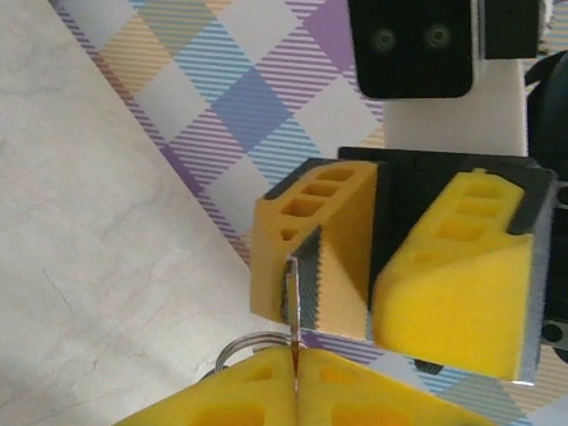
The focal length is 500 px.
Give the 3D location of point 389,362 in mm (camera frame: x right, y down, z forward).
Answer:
(153, 215, 728)

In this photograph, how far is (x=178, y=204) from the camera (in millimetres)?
636

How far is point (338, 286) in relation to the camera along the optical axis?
0.457 ft

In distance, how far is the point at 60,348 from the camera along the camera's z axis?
381 millimetres

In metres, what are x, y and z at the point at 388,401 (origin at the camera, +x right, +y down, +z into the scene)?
(0.015, 0.027, 0.072)

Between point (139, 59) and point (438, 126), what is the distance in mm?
650

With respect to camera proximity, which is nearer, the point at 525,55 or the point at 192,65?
the point at 525,55

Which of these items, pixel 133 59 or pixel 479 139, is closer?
pixel 479 139

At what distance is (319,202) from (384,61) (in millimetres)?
63

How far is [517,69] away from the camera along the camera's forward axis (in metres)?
0.16

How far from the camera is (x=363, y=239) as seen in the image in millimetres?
153

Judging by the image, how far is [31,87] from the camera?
54.1cm

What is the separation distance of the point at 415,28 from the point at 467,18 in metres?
0.02

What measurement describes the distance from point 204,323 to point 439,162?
1.359 ft

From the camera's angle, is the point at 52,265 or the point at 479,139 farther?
the point at 52,265

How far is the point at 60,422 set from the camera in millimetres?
347

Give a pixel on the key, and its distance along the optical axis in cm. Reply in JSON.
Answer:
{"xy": [292, 309], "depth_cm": 10.5}

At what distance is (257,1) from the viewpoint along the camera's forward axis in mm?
670
